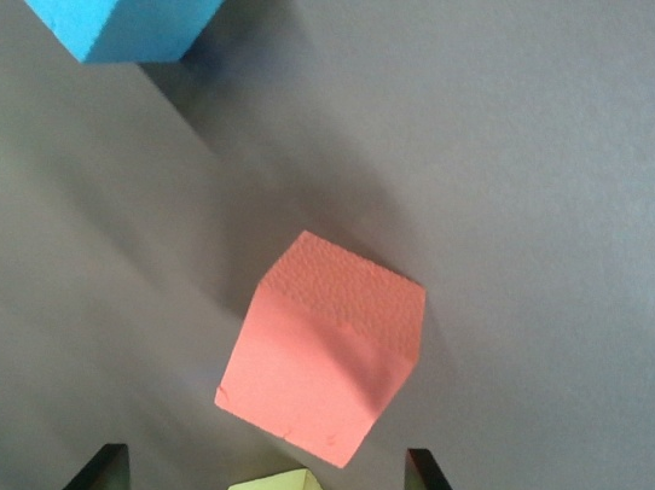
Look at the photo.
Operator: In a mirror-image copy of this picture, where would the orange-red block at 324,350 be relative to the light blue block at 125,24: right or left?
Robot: Left
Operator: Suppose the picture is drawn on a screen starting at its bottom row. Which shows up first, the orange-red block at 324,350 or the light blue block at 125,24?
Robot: The orange-red block
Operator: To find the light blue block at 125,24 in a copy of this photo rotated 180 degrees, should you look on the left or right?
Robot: Right
